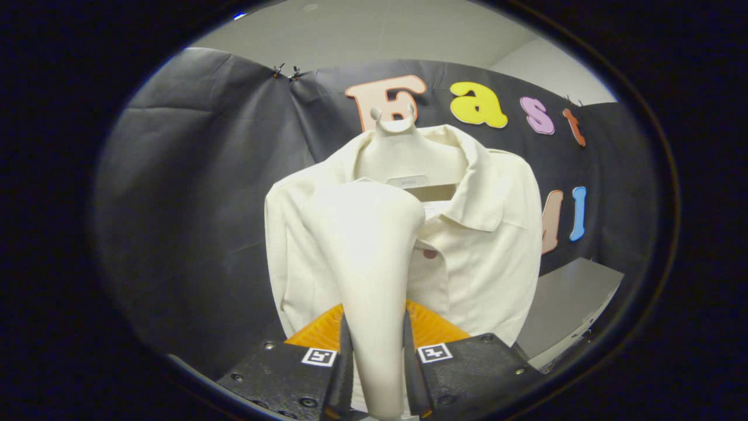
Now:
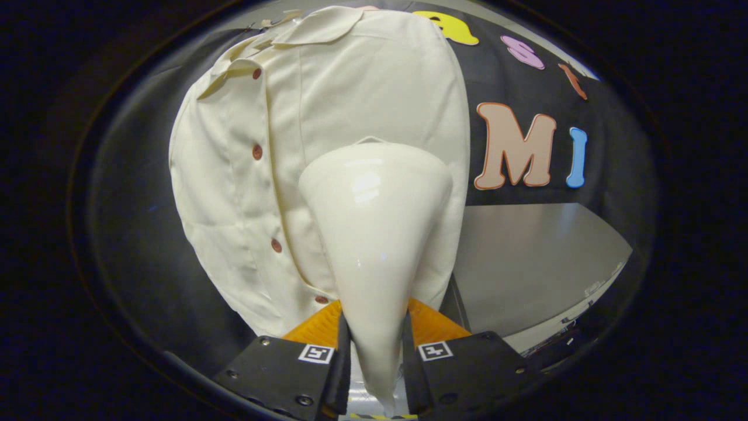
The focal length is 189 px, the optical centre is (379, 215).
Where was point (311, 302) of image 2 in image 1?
hidden
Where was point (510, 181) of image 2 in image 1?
hidden
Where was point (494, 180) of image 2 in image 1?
hidden
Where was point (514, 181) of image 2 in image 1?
hidden
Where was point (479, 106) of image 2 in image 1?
hidden
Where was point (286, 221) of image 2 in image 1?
hidden
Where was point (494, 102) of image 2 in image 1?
hidden
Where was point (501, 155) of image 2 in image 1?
hidden
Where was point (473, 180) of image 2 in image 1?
hidden
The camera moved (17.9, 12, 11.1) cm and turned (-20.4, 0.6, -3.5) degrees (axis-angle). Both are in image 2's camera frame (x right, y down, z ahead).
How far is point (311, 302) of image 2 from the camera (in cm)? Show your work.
Match in image 1: hidden, so can't triangulate
Depth by eye: about 18.8 cm
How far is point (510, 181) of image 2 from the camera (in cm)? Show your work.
Match in image 1: hidden, so can't triangulate
Depth by eye: about 48.4 cm
